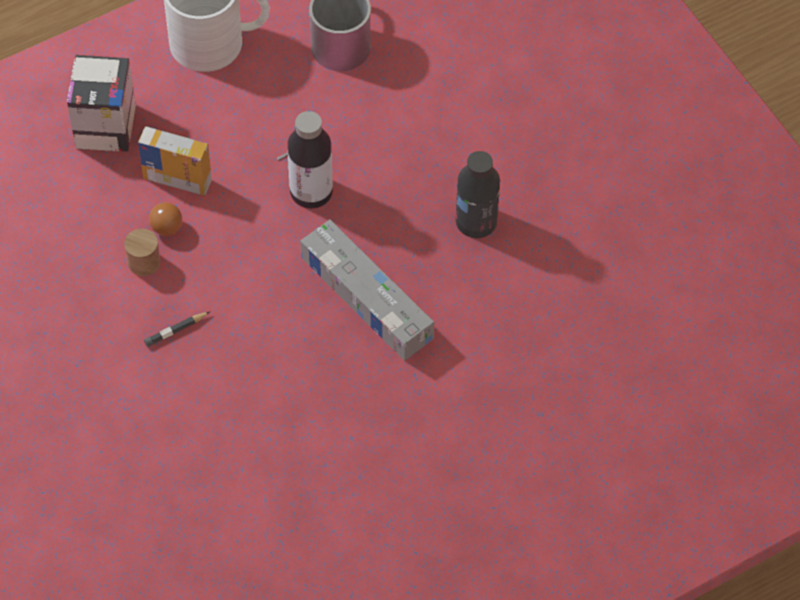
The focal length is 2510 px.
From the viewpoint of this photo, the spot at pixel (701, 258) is 2.97 meters away.
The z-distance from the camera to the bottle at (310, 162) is 2.92 meters.
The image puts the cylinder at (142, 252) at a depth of 2.92 meters.
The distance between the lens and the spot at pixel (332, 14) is 3.13 meters.
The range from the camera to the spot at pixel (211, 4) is 3.13 meters.
